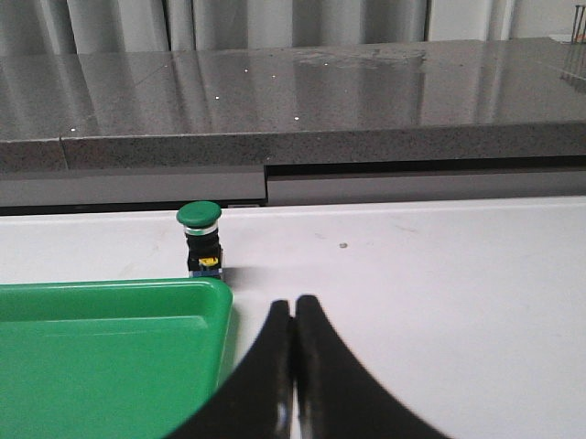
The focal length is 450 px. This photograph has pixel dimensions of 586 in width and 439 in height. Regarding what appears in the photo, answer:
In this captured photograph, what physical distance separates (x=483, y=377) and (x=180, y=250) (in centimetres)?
31.1

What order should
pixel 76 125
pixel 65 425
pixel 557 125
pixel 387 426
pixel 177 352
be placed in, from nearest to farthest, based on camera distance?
pixel 387 426, pixel 65 425, pixel 177 352, pixel 557 125, pixel 76 125

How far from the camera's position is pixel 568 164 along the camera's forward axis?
0.550 m

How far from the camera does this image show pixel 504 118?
519 mm

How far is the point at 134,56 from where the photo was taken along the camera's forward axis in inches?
39.49

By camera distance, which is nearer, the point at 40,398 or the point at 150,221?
the point at 40,398

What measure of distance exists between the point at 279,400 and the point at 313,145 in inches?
17.97

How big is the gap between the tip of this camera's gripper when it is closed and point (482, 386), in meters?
0.255

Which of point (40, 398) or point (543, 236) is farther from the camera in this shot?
point (543, 236)

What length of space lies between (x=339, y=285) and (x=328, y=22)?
2.863ft

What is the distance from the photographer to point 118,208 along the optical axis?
572mm

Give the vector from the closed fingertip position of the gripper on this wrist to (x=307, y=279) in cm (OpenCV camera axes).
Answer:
(1.3, 3.5, 31.3)

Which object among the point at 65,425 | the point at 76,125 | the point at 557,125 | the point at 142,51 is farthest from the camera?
the point at 142,51

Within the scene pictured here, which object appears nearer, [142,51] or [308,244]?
[308,244]

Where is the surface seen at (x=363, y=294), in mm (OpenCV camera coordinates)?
(67, 77, 407)

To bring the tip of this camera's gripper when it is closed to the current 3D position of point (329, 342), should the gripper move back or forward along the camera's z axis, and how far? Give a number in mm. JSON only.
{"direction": "back", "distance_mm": 28}

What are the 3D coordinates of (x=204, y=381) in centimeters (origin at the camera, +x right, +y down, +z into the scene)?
(-5.6, 11.3, 29.6)

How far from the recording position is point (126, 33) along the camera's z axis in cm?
109.4

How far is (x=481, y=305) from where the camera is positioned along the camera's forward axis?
1.277ft

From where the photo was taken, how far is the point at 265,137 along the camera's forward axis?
511mm

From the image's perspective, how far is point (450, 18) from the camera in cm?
105.5

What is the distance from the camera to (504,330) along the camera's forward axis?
14.25 inches

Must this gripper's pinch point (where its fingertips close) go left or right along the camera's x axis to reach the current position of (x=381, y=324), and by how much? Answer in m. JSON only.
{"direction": "right", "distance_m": 0.072}

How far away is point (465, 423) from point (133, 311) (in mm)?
269

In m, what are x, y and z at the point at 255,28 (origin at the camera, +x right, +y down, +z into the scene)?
(-0.087, -0.449, 1.129)

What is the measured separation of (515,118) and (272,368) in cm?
52.5

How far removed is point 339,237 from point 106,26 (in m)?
0.923
